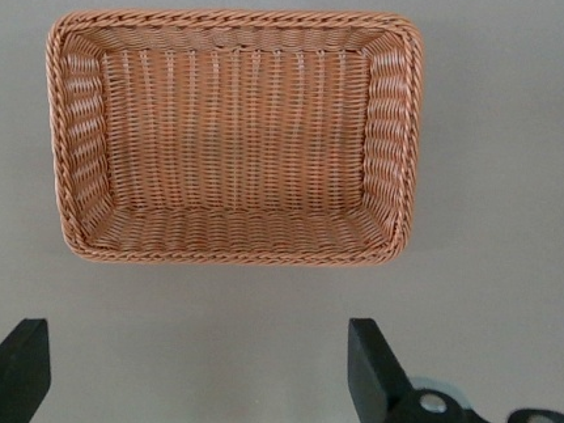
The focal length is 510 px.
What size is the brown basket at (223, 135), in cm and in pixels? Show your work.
True span: about 34.0 cm
Opposite edges: (53, 135), (417, 139)
Span in pixels = sqrt((417 - 53)^2 + (139 - 135)^2) = 364 px
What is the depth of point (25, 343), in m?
0.14
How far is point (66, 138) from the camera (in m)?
0.48
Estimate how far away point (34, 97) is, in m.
0.53
